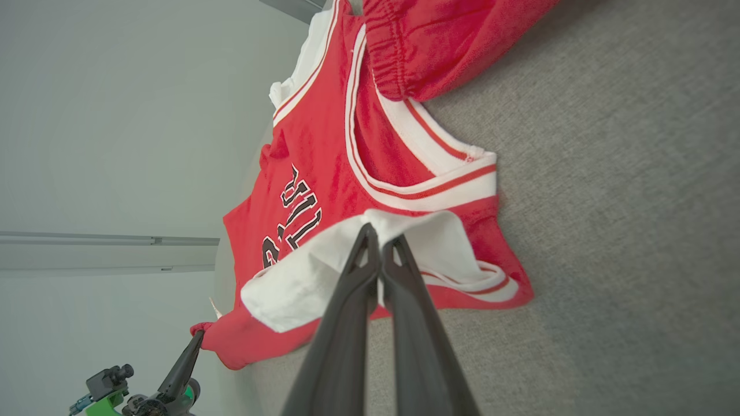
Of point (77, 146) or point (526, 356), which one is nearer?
point (526, 356)

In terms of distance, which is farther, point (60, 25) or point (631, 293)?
point (60, 25)

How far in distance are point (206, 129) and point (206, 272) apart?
58.5 centimetres

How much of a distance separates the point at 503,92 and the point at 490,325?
9.9cm

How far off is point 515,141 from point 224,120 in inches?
31.24

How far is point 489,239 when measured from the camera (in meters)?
0.123

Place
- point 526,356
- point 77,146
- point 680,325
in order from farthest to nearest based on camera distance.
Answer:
point 77,146 > point 526,356 > point 680,325

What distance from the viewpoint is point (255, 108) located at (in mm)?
741

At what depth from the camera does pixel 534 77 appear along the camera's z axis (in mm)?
107

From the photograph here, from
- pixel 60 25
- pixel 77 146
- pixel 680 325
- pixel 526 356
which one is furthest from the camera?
pixel 77 146

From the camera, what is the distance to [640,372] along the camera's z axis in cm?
8.6

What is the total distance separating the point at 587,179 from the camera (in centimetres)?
9.6

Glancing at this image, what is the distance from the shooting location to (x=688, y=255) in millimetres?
78

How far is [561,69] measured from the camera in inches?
3.93

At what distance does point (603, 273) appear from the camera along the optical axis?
0.093 meters

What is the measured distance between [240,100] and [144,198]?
486 millimetres

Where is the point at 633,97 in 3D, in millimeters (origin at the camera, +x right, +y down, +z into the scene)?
(82, -34, 86)

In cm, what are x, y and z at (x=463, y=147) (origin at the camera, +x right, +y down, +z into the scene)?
(4.5, -2.7, 13.4)

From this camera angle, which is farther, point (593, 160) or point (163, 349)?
point (163, 349)

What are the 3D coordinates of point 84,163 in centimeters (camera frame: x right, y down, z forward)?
(-74.7, -11.1, 72.0)

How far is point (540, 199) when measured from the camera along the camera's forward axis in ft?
0.349

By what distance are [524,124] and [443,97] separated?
48 millimetres

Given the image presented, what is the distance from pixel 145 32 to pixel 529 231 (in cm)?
73.9
